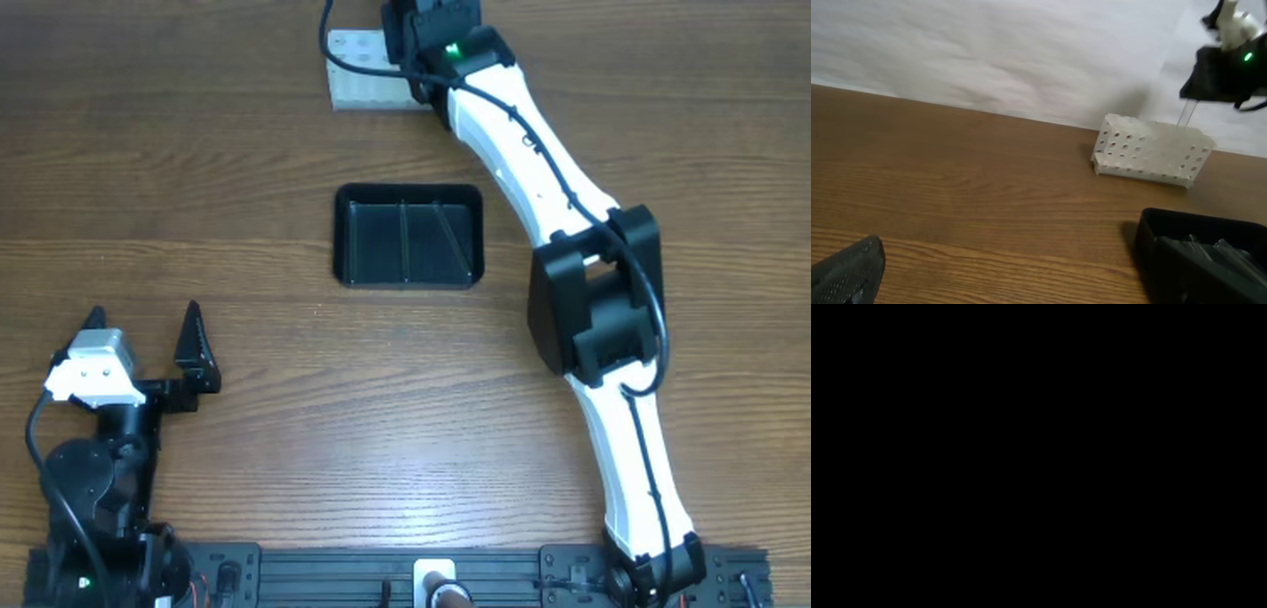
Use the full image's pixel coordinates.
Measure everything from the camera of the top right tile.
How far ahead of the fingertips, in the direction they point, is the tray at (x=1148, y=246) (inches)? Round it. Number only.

7

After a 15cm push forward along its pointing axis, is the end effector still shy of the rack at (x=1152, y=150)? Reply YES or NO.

YES.

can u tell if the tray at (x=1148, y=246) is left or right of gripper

right

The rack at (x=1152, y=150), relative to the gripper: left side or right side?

right

